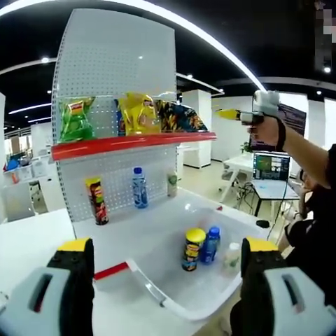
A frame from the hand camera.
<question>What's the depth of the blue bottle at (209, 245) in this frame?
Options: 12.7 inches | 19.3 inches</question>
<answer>19.3 inches</answer>
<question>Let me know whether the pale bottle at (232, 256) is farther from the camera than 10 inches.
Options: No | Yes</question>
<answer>Yes</answer>
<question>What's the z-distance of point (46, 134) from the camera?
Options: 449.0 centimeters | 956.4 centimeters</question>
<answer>449.0 centimeters</answer>
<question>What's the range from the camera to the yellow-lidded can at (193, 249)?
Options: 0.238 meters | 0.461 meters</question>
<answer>0.461 meters</answer>
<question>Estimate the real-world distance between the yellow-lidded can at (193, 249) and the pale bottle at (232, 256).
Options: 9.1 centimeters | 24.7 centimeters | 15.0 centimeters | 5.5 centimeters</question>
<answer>15.0 centimeters</answer>
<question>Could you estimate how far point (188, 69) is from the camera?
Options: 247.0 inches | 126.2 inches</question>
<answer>126.2 inches</answer>
